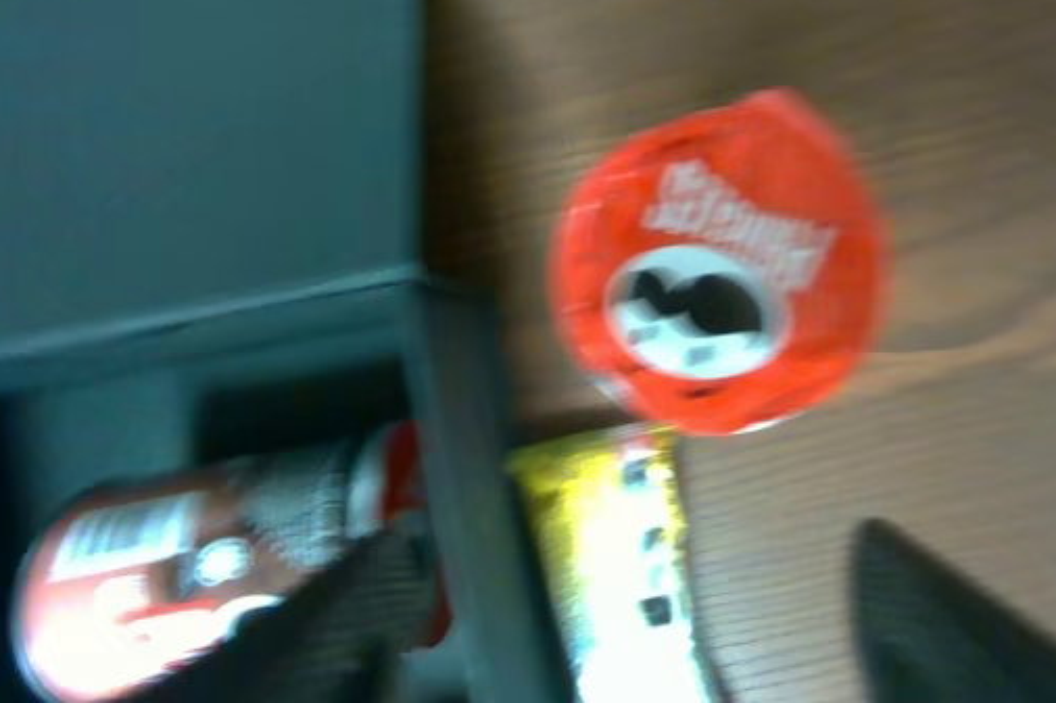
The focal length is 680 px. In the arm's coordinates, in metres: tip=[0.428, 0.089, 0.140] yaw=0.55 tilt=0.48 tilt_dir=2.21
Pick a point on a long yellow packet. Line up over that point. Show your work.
Long yellow packet: at (597, 482)
Spot straight below the gripper: (642, 449)
Offset right in the image ≈ -0.015 m
Offset up in the image ≈ -0.011 m
Image right, in the arm's axes = (cos(yaw), sin(yaw)) = (cos(0.55), sin(0.55)) = (0.853, 0.523)
Image up, in the arm's axes = (-sin(yaw), cos(yaw)) = (-0.523, 0.853)
Move = offset right × image right + offset up × image up = -0.015 × (0.853, 0.523) + (-0.011) × (-0.523, 0.853) = (-0.007, -0.017) m
Target = tip + move = (0.428, 0.089) + (-0.007, -0.017) = (0.421, 0.072) m
Distance to move = √((-0.007)² + (-0.017)²) = 0.018 m
Lined up before moving (within 0.02 m)? 0.018 < 0.02, so yes
